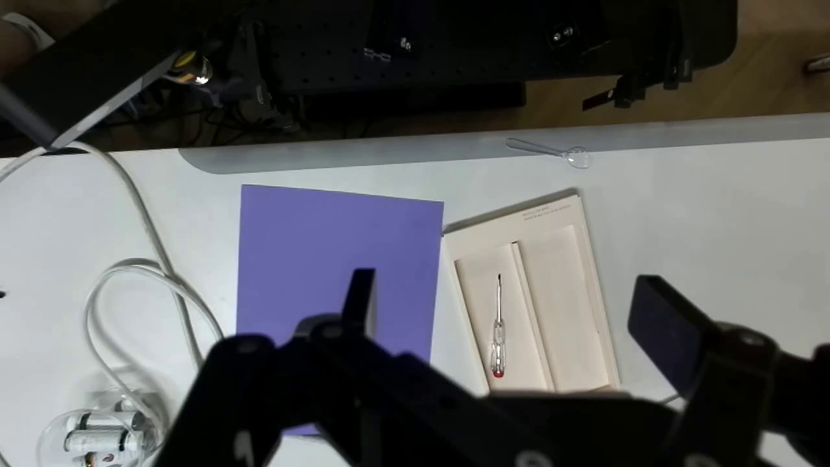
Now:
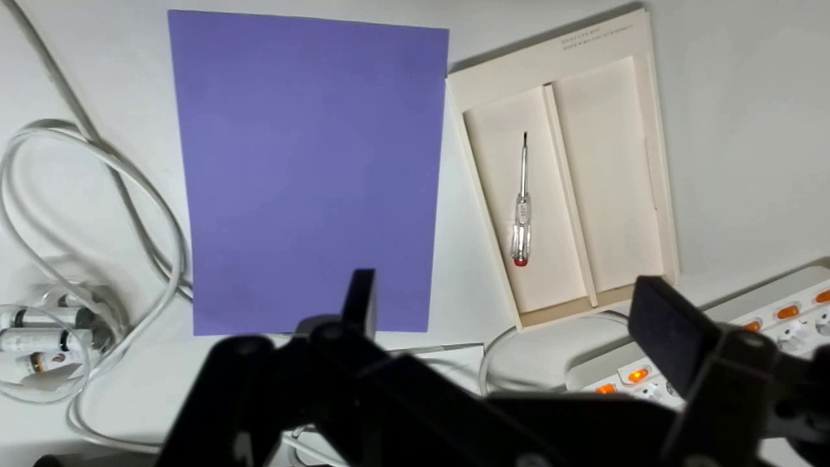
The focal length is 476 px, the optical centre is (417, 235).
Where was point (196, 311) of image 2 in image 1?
hidden
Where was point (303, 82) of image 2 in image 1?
[336, 236]
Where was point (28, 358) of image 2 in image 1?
[83, 458]
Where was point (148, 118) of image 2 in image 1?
[215, 259]
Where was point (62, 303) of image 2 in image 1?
[118, 409]
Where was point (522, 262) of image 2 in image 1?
[500, 374]
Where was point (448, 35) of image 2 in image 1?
[443, 206]
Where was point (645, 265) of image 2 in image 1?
[594, 376]
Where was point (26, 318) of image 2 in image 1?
[90, 421]
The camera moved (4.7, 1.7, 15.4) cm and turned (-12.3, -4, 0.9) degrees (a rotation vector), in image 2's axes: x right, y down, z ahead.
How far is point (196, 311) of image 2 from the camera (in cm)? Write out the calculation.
Match in image 1: hidden, so can't triangulate
Depth by eye ≈ 53.7 cm
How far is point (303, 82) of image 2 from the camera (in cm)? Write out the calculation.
Match in image 1: (336, 236)
Lens distortion: small
With the camera's turn undone = (336, 236) rotated by (12.3, 4, -0.9) degrees = (368, 134)
Disparity in x = 368 - 303 = 65 px
Pixels from centre = 368 - 417 = -49 px
Depth = (focal length * move right - pixels from centre * move ahead) / disparity = (476 * 4.7 - (-49) * 15.4) / 65 = (2237.2 - (-754.6)) / 65 = 2991.8 / 65 = 46.0 cm
